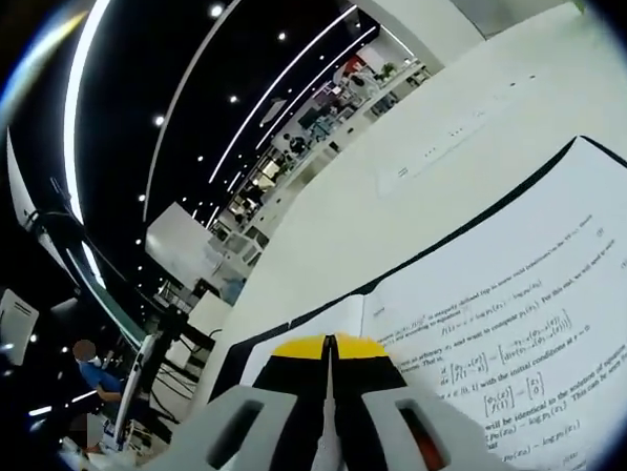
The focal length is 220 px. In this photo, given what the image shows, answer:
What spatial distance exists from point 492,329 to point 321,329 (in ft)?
0.429

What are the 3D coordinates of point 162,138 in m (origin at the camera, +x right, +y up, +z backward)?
(-2.162, 1.376, -2.393)

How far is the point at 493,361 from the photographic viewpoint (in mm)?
53

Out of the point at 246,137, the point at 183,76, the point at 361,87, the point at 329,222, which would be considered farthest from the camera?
the point at 246,137

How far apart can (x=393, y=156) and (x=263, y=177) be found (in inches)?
208.55

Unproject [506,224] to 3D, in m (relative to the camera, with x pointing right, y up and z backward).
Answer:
(0.103, 0.007, -0.086)

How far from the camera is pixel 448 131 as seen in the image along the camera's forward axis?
223mm

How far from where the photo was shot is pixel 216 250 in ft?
11.332

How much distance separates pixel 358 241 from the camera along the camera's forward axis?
9.29 inches

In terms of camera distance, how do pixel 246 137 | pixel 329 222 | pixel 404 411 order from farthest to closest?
pixel 246 137 > pixel 329 222 > pixel 404 411

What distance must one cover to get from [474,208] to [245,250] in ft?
10.483

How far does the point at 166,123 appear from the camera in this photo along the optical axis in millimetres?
2219

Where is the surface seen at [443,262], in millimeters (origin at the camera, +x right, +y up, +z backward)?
(74, -15, -111)

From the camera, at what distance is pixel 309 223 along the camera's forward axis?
46.7 centimetres

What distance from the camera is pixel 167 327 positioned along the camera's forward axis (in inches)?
14.39

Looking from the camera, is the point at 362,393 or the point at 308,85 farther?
the point at 308,85

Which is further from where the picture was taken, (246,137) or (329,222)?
(246,137)

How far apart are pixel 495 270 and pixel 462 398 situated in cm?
6.0

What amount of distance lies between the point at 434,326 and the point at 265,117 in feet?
20.927

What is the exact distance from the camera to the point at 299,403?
56 mm

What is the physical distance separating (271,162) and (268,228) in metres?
3.123

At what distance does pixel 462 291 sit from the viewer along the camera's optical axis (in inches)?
3.45

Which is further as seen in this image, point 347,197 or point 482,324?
point 347,197
